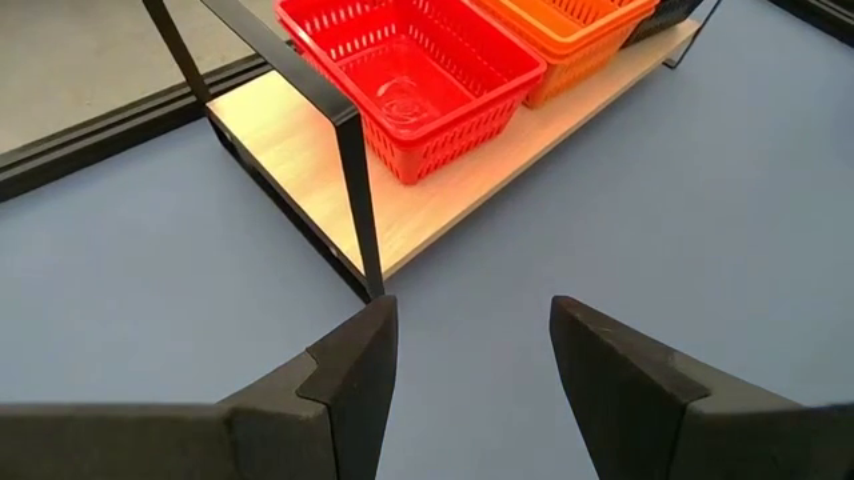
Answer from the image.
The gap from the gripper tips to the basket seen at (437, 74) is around twenty-seven centimetres.
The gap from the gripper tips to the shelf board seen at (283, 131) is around twenty-six centimetres.
